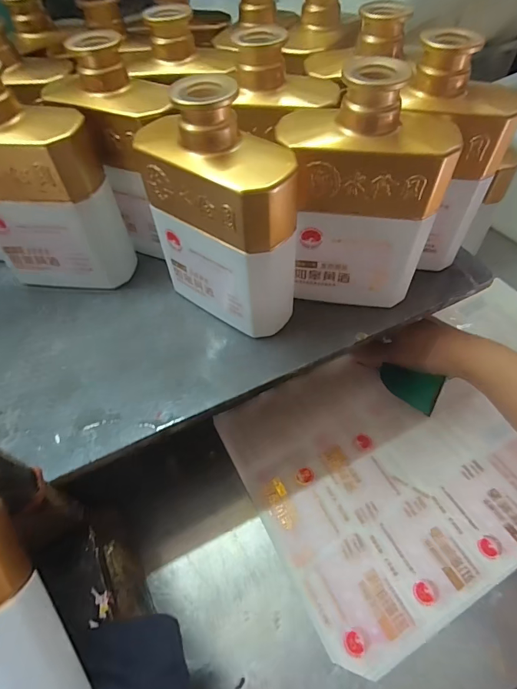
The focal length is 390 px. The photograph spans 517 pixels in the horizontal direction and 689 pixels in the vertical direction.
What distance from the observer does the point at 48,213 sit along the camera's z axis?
0.295 meters

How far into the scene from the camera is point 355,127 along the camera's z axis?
0.235 m

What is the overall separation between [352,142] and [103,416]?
9.78 inches

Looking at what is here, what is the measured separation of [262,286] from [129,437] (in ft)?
0.465

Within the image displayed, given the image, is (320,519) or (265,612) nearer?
(265,612)

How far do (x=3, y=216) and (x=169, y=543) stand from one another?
0.996 ft

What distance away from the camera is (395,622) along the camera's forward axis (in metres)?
0.302

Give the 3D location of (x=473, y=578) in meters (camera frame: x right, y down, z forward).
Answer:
(0.173, 0.188, 0.314)

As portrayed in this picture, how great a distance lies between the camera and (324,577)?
0.324 meters

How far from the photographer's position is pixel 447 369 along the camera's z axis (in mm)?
361

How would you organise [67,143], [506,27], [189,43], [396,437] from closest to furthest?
1. [67,143]
2. [189,43]
3. [396,437]
4. [506,27]

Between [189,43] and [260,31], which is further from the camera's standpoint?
[189,43]

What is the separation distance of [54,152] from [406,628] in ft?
1.401

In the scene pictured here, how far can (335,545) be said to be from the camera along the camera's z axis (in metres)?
0.338

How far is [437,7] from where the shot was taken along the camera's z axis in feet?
1.668

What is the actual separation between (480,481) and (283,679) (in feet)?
0.765

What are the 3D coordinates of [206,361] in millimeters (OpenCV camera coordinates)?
(-42, 14, 314)

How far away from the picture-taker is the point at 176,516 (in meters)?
0.362

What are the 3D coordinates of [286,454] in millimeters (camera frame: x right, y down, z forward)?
(28, 109, 388)

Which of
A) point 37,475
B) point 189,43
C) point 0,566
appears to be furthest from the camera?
point 189,43

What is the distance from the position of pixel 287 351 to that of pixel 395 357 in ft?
0.470

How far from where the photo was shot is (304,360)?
31.1cm
